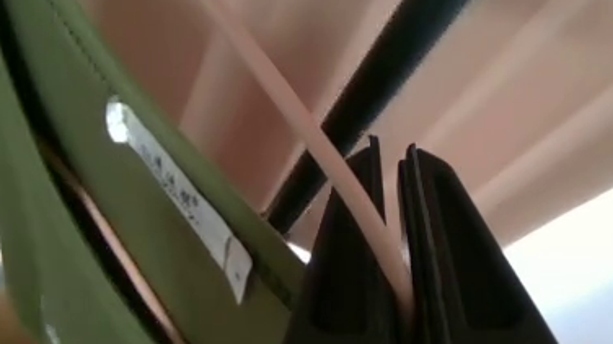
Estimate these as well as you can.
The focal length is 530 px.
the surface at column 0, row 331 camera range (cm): 93
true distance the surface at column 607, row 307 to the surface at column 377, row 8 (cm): 61
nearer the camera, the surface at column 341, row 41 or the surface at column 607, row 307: surface at column 341, row 41
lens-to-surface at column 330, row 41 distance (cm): 63
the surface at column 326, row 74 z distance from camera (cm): 69
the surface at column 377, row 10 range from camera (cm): 59
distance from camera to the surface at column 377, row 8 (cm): 59
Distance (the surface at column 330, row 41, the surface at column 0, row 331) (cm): 75
